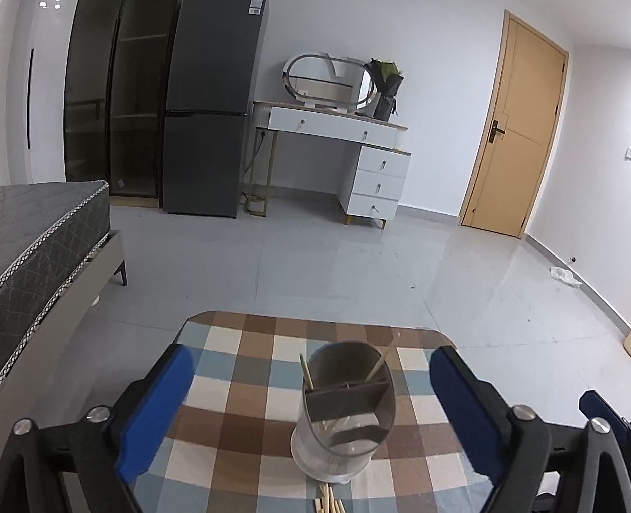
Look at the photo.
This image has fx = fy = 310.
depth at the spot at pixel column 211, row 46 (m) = 1.30
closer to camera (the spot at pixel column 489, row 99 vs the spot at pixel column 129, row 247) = spot at pixel column 129, row 247
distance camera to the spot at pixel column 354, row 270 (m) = 1.55
